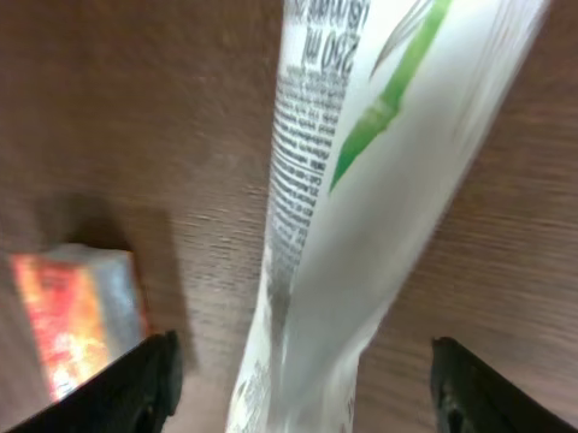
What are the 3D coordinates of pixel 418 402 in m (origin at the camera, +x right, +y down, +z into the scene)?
(0.043, 0.062, 0.129)

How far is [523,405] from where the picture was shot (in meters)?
0.061

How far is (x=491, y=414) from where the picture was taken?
0.208 feet

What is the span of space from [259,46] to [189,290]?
0.322 feet

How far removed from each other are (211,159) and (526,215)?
101 millimetres

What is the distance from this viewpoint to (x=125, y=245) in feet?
0.565

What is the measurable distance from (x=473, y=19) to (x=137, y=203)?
0.458ft

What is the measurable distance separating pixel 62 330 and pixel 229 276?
0.074m

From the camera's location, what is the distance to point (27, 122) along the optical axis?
0.181 m

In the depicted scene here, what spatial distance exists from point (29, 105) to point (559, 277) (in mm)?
214

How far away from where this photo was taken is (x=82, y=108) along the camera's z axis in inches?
6.43

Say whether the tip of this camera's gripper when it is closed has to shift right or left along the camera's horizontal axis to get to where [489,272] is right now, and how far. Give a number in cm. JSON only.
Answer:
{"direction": "right", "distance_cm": 5.5}

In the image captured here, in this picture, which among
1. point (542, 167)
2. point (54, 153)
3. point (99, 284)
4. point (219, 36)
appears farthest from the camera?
point (54, 153)

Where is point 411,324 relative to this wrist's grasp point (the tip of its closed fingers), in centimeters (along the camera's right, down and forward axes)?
(3.7, 0.0, 2.8)

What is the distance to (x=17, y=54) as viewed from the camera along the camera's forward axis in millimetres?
172

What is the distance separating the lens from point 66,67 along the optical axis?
16.1cm

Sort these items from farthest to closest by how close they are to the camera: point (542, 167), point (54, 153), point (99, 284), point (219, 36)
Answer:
point (54, 153)
point (99, 284)
point (219, 36)
point (542, 167)

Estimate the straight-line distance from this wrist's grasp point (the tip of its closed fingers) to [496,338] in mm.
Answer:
62

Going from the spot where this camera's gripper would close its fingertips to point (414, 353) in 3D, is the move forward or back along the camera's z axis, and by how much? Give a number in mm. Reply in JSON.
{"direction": "forward", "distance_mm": 30}

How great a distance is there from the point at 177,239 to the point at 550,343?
0.429 feet

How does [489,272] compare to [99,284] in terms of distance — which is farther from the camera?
[99,284]

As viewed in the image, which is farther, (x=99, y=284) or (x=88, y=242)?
(x=88, y=242)

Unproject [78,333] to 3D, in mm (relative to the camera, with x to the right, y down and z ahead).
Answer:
(-84, 47, 156)

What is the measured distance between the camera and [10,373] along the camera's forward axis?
0.249 meters

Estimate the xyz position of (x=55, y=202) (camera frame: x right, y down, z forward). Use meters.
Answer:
(-0.110, -0.007, 0.186)

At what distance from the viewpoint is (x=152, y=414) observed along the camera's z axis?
87mm
